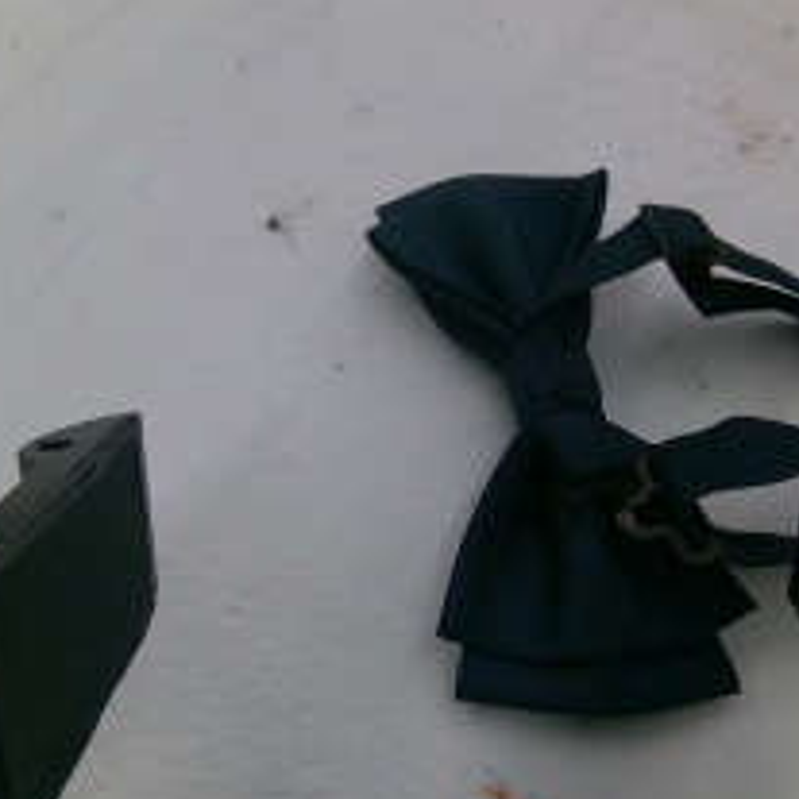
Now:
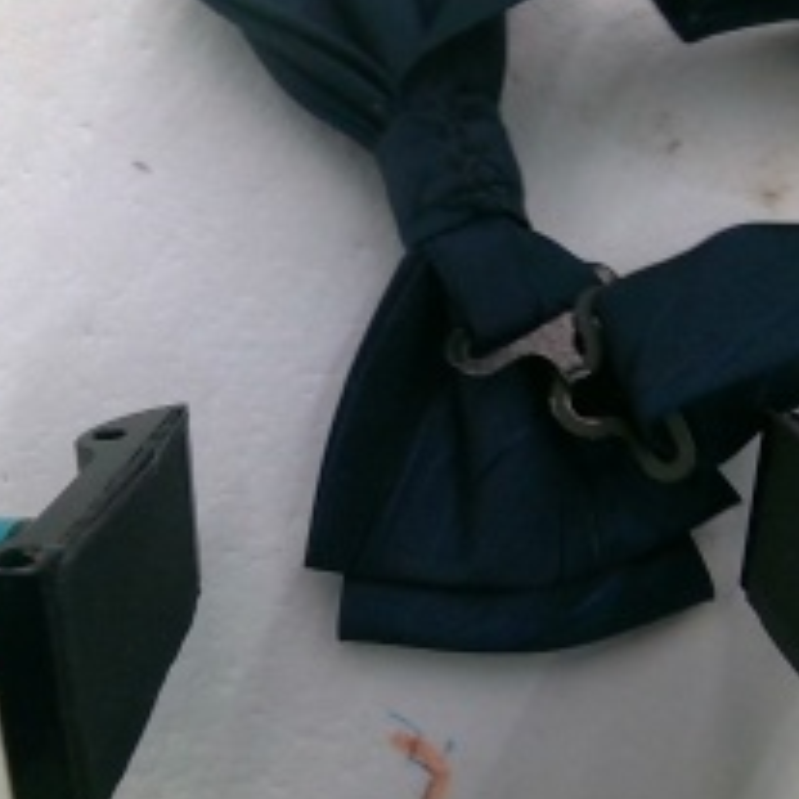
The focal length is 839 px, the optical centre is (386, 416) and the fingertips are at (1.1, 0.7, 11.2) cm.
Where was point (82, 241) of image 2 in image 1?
[293, 410]
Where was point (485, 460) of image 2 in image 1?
[570, 569]
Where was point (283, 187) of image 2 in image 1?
[436, 389]
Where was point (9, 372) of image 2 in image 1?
[230, 491]
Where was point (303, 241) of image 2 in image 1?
[446, 424]
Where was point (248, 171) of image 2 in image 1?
[413, 377]
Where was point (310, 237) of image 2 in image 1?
[451, 422]
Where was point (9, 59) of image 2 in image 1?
[261, 296]
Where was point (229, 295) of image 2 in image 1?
[392, 454]
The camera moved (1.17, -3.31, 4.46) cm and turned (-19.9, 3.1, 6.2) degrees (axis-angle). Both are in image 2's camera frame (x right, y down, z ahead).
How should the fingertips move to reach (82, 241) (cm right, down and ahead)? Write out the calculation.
In image 1: (293, 410)
Lens distortion: small
Corrected for the turn = (293, 410) rotated by (19.9, -3.1, -6.2) degrees = (222, 119)
Parallax in x = 222 - 82 = 140 px
Pixels from centre = 222 - 386 = -164 px
Depth = (focal length * move right - pixels from centre * move ahead) / parallax = (839 * 1.17 - (-164) * 4.46) / 140 = (981.63 - (-731.44)) / 140 = 1713.07 / 140 = 12.2 cm
Right of the camera = (x - centre x) * depth / focal length = (82 - 386) * 12.2 / 839 = -4.4 cm
Down from the camera = (y - centre y) * depth / focal length = (241 - 416) * 12.2 / 839 = -2.5 cm
From the fingertips = (right, down, depth) - fingertips = (-4.4, -2.5, 12.2) - (1.1, 0.7, 11.2) = (-5.5, -3.2, 1.0) cm
Is that point where the fingertips would close? no
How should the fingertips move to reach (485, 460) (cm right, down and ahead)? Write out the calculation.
In image 1: (570, 569)
Lens distortion: small
Corrected for the turn = (570, 569) rotated by (19.9, -3.1, -6.2) degrees = (522, 257)
Parallax in y = 257 - 460 = -203 px
Pixels from centre = 257 - 416 = -159 px
Depth = (focal length * move down - pixels from centre * move ahead) / parallax = (839 * (-3.31) - (-159) * 4.46) / (-203) = (-2777.09 - (-709.14)) / (-203) = -2067.95 / (-203) = 10.2 cm
Right of the camera = (x - centre x) * depth / focal length = (485 - 386) * 10.2 / 839 = 1.2 cm
Down from the camera = (y - centre y) * depth / focal length = (460 - 416) * 10.2 / 839 = 0.5 cm
From the fingertips = (right, down, depth) - fingertips = (1.2, 0.5, 10.2) - (1.1, 0.7, 11.2) = (0.1, -0.2, -1.0) cm
Is that point where the fingertips would close? yes
